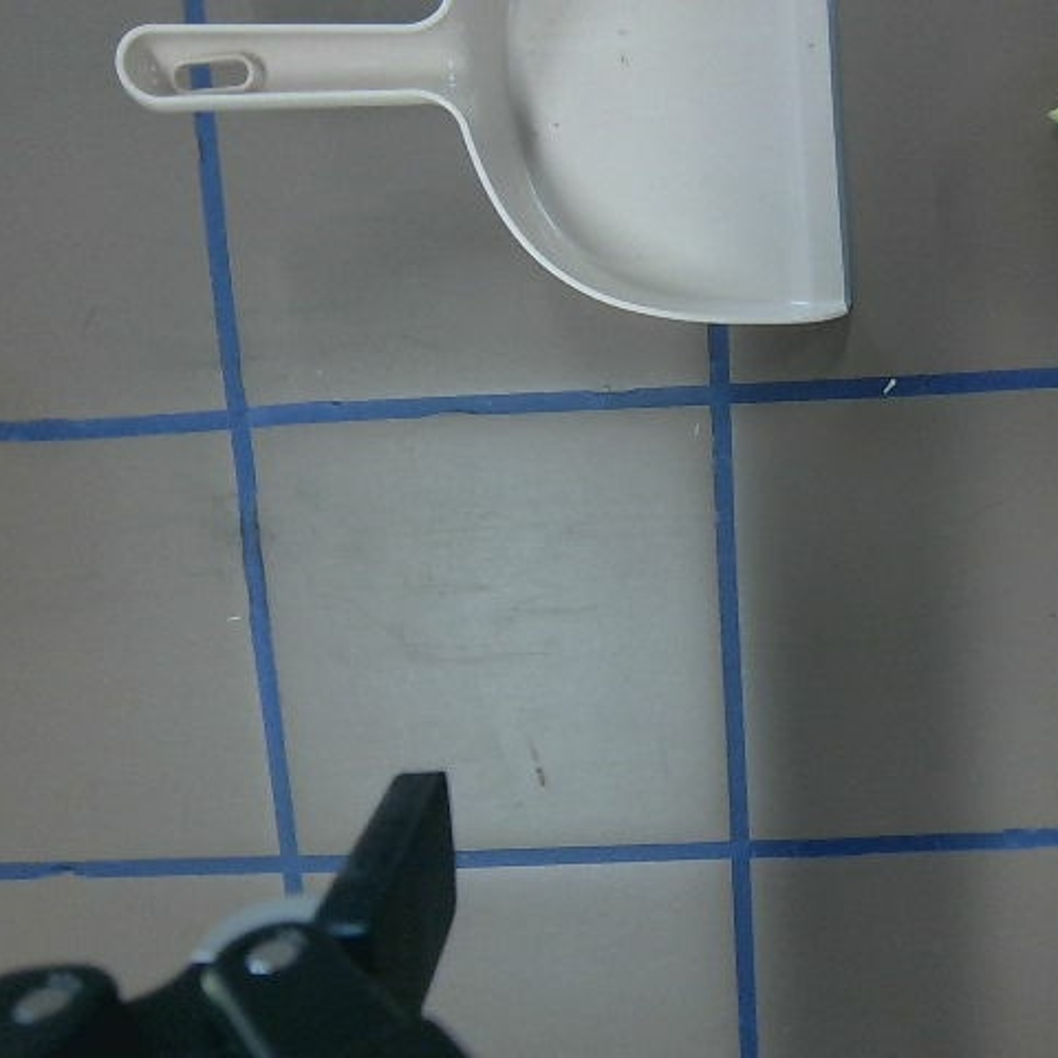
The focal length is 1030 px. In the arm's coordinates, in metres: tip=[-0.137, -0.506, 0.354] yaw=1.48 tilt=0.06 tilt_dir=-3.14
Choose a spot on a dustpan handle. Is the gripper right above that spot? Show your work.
Dustpan handle: at (175, 67)
Where the gripper would land: (730, 500)
Offset right in the image: about -0.218 m
Offset up in the image: about 0.185 m
Image right, in the arm's axes = (cos(yaw), sin(yaw)) = (cos(1.48), sin(1.48)) = (0.091, 0.996)
Image up, in the arm's axes = (-sin(yaw), cos(yaw)) = (-0.996, 0.091)
Move = offset right * image right + offset up * image up = -0.218 * (0.091, 0.996) + 0.185 * (-0.996, 0.091) = (-0.204, -0.200) m
Goal = tip + move = (-0.137, -0.506) + (-0.204, -0.200) = (-0.341, -0.706) m
Length of the move = sqrt((-0.204)^2 + (-0.200)^2) = 0.286 m
Lined up (within 0.02 m)? 0.286 >= 0.02, so no
